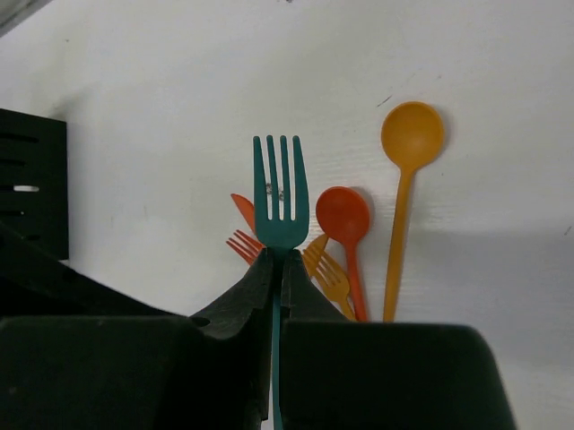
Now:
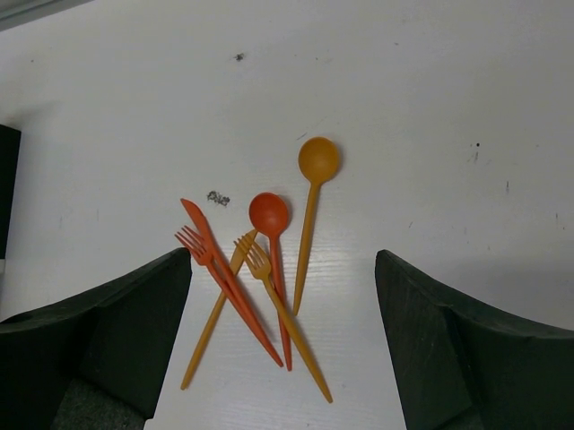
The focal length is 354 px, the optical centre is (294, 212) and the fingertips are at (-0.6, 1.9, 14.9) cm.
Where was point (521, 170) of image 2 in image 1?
out of view
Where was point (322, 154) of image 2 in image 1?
[417, 129]
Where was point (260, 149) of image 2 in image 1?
[326, 123]
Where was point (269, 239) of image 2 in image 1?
[344, 248]
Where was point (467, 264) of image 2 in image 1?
out of view
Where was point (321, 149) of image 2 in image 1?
[415, 121]
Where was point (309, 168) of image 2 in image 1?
[398, 150]
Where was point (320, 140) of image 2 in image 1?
[413, 106]
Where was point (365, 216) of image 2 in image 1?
[487, 215]
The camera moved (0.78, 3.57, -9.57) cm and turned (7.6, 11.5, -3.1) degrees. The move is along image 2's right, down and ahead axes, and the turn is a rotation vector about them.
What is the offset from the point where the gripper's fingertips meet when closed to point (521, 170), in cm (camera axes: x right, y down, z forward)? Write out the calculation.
In image 1: out of view, so can't triangulate
Estimated depth: about 30.1 cm
Right of the camera: about 19.6 cm
Down from the camera: about -3.6 cm
Offset = (right, down, depth) - fingertips = (19.6, -3.6, 30.1) - (-0.6, 1.9, 14.9) = (20.2, -5.5, 15.2) cm
Between the fingers? no
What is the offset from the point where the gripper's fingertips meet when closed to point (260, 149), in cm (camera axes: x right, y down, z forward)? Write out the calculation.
In image 1: (326, 123)
Lens distortion: small
With the camera's turn undone = (326, 123) rotated by (-7.6, -11.5, 3.1) degrees = (258, 172)
Parallax in y = 172 - 149 = 23 px
Pixels from centre = 172 - 212 = -40 px
Depth = (focal length * move down - pixels from centre * move ahead) / parallax = (354 * 3.57 - (-40) * (-9.57)) / 23 = (1263.78 - 382.8) / 23 = 880.98 / 23 = 38.3 cm
Right of the camera = (x - centre x) * depth / focal length = (260 - 294) * 38.3 / 354 = -3.7 cm
Down from the camera = (y - centre y) * depth / focal length = (149 - 212) * 38.3 / 354 = -6.8 cm
Offset = (right, down, depth) - fingertips = (-3.7, -6.8, 38.3) - (-0.6, 1.9, 14.9) = (-3.1, -8.7, 23.4) cm
Between the fingers? no
